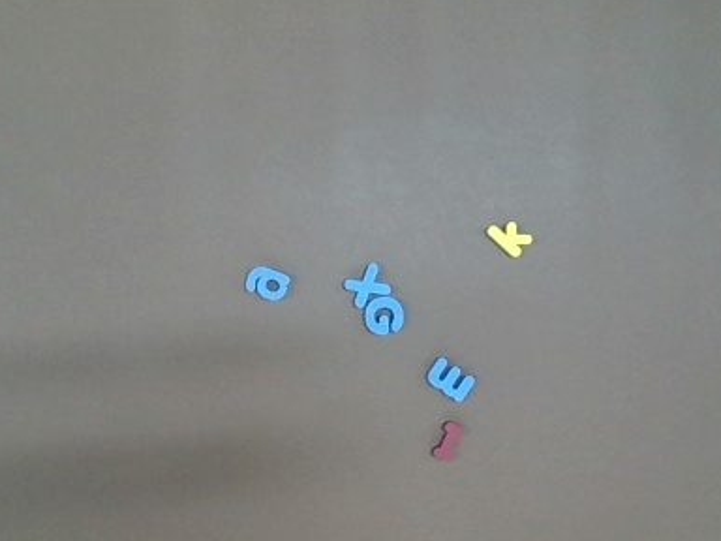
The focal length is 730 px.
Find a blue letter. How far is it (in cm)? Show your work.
Pixel: (445, 380)
Edge pixels: (431, 366), (468, 391)
Size in the image = √((468 - 431)² + (391 - 366)²) = 45 px
Physical size ≈ 3.8 cm
Depth = focal length · physical size / size in the image = 730 · 3.8 / 45 = 61.6 cm
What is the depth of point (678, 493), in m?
0.63
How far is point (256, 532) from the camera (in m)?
0.61
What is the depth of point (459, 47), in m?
0.58
